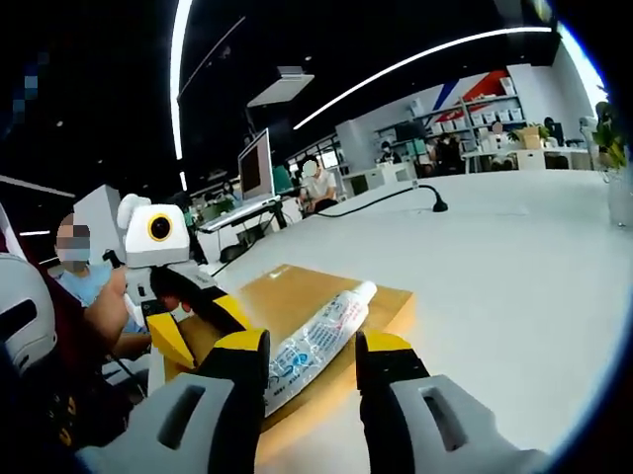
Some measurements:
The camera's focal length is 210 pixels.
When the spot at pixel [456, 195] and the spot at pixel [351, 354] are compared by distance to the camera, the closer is the spot at pixel [351, 354].
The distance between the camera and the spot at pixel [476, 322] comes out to 123 millimeters.
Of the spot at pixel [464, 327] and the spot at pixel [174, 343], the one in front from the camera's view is the spot at pixel [174, 343].
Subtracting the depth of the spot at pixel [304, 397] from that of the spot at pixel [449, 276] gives 99 millimeters.
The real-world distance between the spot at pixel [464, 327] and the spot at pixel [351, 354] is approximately 98 millimeters.
